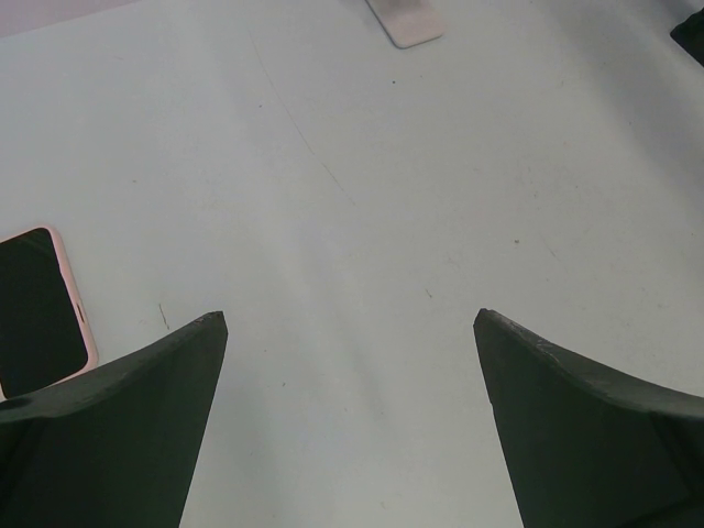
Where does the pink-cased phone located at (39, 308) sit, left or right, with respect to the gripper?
left

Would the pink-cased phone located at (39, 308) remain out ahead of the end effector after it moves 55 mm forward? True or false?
True.

